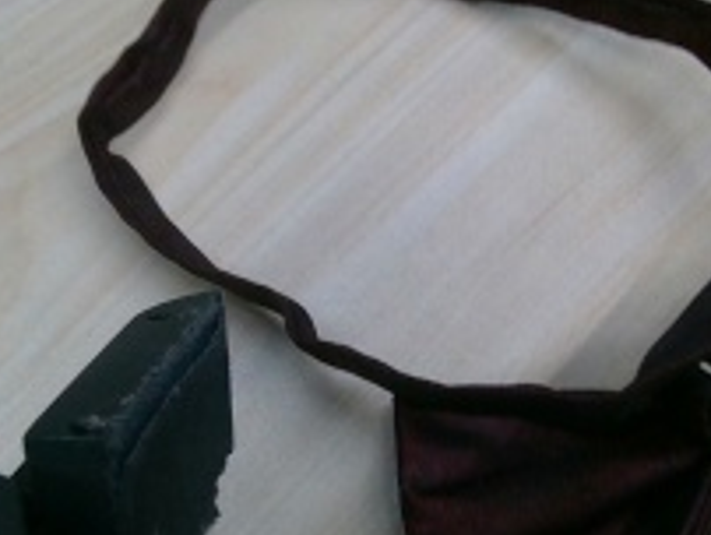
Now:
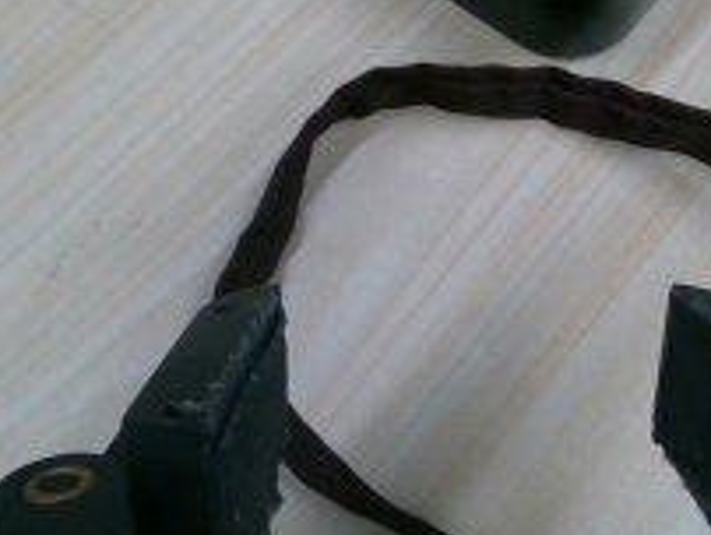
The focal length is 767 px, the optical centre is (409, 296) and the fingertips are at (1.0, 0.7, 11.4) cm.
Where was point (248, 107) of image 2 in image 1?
out of view
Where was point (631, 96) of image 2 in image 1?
out of view
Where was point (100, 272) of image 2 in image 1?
out of view
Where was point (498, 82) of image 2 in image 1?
out of view
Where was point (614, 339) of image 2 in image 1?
[477, 161]
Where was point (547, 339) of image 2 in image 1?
[412, 160]
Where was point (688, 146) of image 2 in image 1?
out of view
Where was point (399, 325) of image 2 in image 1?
[272, 145]
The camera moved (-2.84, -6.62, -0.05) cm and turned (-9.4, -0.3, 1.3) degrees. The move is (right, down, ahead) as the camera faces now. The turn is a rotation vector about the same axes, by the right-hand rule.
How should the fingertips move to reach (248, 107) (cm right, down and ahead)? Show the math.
Same point in image 1: out of view, so can't triangulate
Depth ≈ 17.7 cm
Right of the camera = (x - centre x) * depth / focal length = (248 - 409) * 17.7 / 767 = -3.7 cm
Down from the camera = (y - centre y) * depth / focal length = (107 - 296) * 17.7 / 767 = -4.4 cm
From the fingertips = (right, down, depth) - fingertips = (-3.7, -4.4, 17.7) - (1.0, 0.7, 11.4) = (-4.7, -5.1, 6.3) cm
Between the fingers? no
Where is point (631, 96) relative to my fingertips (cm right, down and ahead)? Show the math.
Same point in image 1: out of view, so can't triangulate
Depth ≈ 16.2 cm
Right of the camera = (x - centre x) * depth / focal length = (631 - 409) * 16.2 / 767 = 4.7 cm
Down from the camera = (y - centre y) * depth / focal length = (96 - 296) * 16.2 / 767 = -4.2 cm
From the fingertips = (right, down, depth) - fingertips = (4.7, -4.2, 16.2) - (1.0, 0.7, 11.4) = (3.7, -4.9, 4.8) cm
Between the fingers? no
